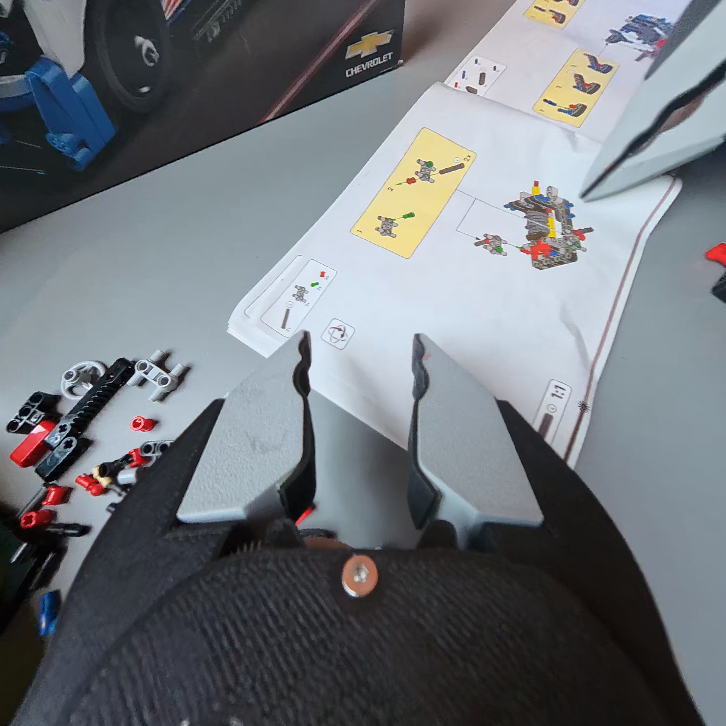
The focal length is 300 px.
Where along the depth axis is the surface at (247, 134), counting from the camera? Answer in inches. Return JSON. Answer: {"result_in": 9.5}
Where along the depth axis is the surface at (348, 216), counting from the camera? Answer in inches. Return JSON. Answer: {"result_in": 8.3}
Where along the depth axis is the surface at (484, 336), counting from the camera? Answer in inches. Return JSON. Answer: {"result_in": 7.2}
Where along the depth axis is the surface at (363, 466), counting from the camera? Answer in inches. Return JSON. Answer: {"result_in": 6.3}
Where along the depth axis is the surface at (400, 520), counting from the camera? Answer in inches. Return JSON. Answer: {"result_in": 5.9}
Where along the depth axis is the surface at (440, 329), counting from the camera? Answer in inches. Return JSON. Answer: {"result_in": 7.3}
